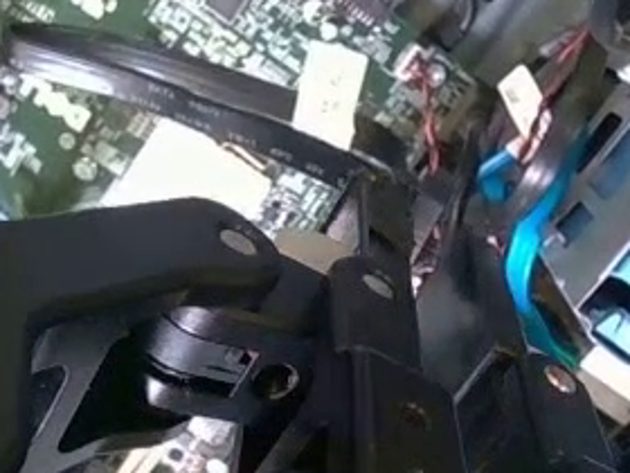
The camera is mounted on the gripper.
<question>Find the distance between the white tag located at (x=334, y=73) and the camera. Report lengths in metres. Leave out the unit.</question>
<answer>0.187</answer>
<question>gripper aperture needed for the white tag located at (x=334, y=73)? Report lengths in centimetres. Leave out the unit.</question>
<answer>1.3</answer>
